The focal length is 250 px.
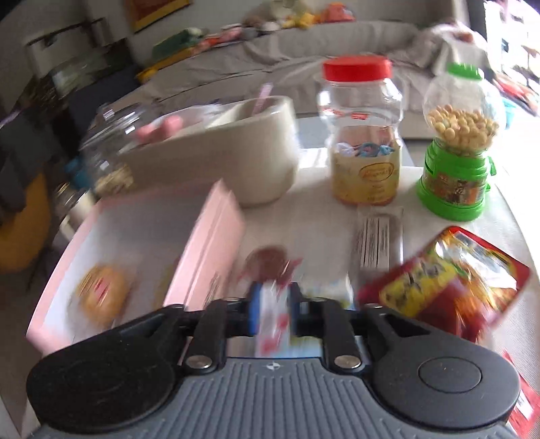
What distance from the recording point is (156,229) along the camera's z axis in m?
0.276

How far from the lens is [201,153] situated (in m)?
0.246

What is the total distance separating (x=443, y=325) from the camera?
12.4 cm

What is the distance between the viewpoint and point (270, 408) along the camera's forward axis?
40mm

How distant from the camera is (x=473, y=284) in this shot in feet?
0.430

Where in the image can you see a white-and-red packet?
(271,324)

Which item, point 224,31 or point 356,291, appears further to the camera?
point 224,31

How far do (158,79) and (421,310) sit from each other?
8.049 feet

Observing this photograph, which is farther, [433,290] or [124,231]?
[124,231]

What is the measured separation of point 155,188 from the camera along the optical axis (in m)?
0.239

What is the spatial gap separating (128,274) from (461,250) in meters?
0.343

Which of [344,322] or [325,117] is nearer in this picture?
[344,322]

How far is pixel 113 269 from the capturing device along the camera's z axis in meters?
0.231

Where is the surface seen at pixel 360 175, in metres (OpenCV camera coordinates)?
(0.085, -0.053, 0.233)

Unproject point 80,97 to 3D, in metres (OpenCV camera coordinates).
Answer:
(-1.520, -1.030, 1.336)

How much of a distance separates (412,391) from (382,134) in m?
0.217

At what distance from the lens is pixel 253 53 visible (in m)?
1.526

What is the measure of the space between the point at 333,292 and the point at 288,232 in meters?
0.082
